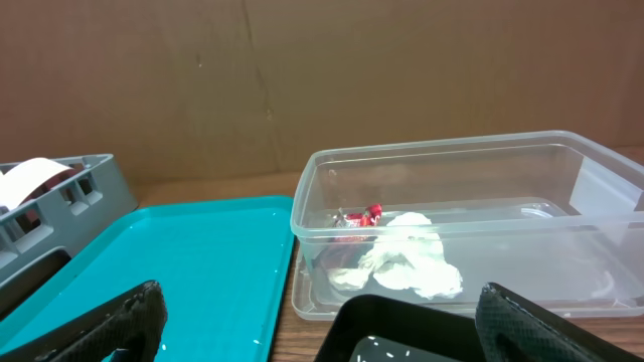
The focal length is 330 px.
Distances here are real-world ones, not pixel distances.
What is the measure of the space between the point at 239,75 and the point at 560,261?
1.751 ft

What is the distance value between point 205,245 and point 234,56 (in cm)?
32.6

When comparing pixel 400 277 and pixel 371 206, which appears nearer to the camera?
pixel 400 277

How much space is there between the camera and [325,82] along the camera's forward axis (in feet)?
1.883

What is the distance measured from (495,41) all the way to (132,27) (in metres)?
0.607

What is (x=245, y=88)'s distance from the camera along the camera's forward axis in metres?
0.590

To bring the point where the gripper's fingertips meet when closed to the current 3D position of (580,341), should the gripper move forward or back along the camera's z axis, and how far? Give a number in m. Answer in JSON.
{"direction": "back", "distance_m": 0.033}

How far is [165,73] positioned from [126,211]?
25.5 centimetres

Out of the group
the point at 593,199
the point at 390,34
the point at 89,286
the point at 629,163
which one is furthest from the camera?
the point at 390,34

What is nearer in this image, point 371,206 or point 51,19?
point 371,206

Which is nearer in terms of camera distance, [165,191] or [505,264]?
[505,264]

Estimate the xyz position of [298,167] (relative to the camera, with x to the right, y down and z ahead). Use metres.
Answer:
(-0.041, -0.024, 0.653)

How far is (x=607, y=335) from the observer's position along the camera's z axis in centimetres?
26.1

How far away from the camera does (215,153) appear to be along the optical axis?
0.654m

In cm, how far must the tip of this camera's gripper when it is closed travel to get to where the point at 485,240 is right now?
21.6

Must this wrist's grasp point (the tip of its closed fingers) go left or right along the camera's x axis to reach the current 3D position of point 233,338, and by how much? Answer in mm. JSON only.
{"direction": "left", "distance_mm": 80}

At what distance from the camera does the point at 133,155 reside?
0.674m

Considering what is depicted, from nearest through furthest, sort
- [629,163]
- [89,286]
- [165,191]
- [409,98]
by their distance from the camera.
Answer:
1. [629,163]
2. [89,286]
3. [409,98]
4. [165,191]

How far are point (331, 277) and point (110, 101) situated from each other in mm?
567

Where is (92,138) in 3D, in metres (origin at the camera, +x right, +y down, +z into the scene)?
(-0.466, -0.085, 0.664)

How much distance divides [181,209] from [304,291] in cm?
29.3

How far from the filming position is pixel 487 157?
16.44 inches

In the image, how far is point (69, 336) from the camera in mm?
62

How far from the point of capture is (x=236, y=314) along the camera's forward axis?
33.2 cm

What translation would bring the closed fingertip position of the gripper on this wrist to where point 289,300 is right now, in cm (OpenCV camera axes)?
(-3.1, 9.2, 24.9)

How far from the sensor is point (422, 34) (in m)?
0.523

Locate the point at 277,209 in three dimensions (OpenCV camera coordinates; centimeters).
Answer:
(-6.6, 4.7, 51.4)
